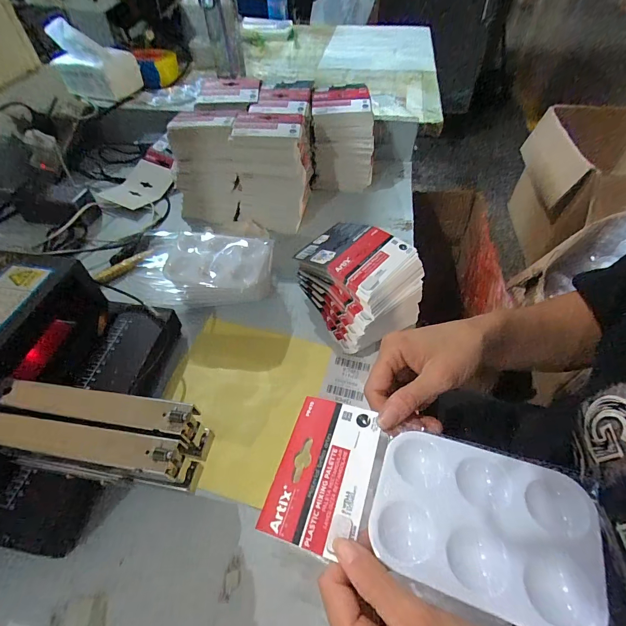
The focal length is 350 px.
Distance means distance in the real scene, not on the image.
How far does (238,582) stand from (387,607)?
180 millimetres

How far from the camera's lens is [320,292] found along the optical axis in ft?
1.459

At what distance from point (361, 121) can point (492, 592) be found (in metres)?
0.637

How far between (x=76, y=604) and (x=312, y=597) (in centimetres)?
19.9

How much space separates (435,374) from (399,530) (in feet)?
0.348

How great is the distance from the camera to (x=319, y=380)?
42.5cm

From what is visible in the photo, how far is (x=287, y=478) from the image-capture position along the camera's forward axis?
0.245m

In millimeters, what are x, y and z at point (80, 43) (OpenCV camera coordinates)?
(-506, -588, 761)

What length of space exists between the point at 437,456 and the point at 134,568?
28.4 cm

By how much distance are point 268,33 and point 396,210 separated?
3.037ft

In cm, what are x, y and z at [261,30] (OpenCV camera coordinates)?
(-16.6, -91.2, 112.8)

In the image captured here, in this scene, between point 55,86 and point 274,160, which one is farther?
point 55,86

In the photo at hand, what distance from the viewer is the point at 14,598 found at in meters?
0.295

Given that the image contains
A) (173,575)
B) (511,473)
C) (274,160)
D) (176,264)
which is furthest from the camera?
(274,160)

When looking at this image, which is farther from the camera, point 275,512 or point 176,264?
point 176,264

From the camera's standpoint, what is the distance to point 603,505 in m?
0.235

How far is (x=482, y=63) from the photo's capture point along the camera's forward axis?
70.29 inches

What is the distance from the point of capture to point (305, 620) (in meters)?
0.283

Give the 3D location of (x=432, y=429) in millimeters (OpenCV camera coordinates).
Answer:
(92, 89, 267)

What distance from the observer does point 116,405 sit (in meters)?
0.287

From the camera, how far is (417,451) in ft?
0.797

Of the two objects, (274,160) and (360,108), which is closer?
(274,160)

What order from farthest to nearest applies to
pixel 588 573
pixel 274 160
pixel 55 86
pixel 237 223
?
pixel 55 86, pixel 237 223, pixel 274 160, pixel 588 573
